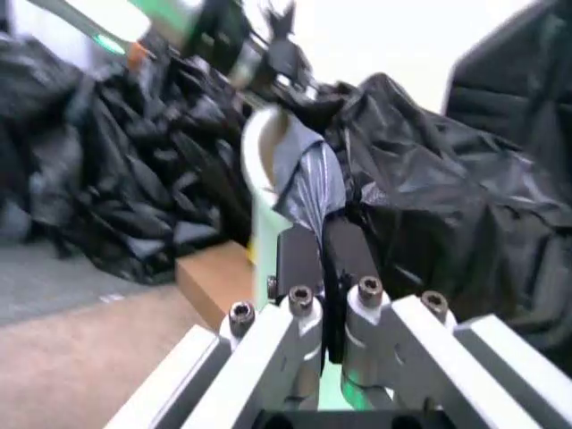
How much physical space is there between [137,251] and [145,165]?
6.80 inches

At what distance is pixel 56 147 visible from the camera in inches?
28.90

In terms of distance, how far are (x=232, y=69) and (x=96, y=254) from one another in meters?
0.664

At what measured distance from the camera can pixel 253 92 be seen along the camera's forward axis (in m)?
0.274

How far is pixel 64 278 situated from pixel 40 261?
0.089 m

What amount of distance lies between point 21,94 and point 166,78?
0.339 meters

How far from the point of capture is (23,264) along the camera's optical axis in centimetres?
68.7

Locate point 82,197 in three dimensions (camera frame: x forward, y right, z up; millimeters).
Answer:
(731, -506, 37)

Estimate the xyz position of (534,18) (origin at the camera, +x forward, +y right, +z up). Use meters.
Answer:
(0.338, 0.298, 0.176)

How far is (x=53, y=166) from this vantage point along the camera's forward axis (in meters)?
0.710

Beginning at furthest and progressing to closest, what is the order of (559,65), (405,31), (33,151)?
(33,151), (405,31), (559,65)

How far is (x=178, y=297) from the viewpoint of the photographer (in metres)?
0.701

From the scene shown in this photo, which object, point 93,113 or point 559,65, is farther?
point 93,113

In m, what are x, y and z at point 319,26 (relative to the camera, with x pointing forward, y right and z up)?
(0.677, 0.087, 0.335)

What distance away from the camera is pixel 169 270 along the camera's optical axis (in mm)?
736

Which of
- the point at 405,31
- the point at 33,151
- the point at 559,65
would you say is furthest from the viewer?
the point at 33,151

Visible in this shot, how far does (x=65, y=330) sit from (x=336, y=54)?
69.7cm

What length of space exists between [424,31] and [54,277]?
0.868 m

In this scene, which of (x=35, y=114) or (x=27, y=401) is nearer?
(x=27, y=401)

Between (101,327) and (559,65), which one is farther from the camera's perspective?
(101,327)

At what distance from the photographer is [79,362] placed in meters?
0.513

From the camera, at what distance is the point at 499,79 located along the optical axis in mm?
359

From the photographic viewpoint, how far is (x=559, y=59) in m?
0.329
